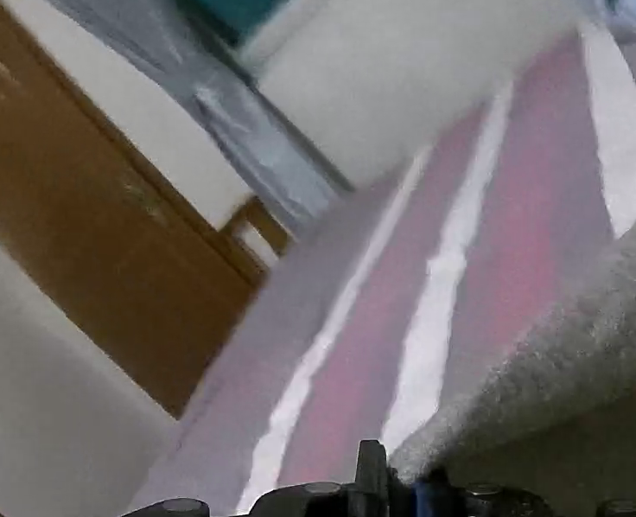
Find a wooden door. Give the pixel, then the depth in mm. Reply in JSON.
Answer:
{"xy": [53, 166], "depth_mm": 2142}

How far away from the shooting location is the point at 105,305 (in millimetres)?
2390

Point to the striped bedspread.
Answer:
[465, 226]

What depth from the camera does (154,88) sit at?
6.266 feet

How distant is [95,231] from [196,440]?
155.4cm

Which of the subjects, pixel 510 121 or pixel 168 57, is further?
pixel 168 57

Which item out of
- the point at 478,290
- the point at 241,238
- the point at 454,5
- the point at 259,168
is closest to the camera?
the point at 478,290

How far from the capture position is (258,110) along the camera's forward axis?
179.4 cm

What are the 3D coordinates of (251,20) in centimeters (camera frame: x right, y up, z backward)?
(-20.7, 70.0, -181.0)

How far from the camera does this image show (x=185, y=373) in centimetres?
243.3

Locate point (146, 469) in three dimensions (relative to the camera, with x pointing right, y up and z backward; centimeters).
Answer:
(-71.0, -83.6, -245.0)

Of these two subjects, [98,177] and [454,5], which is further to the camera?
[98,177]

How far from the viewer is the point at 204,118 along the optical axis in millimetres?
1804

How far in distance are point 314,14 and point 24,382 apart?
1.699m

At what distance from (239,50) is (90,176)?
2.274ft

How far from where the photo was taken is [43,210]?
7.398ft

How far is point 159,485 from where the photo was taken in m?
0.821

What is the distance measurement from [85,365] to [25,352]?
27.3 cm

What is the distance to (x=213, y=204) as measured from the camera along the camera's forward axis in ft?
6.728
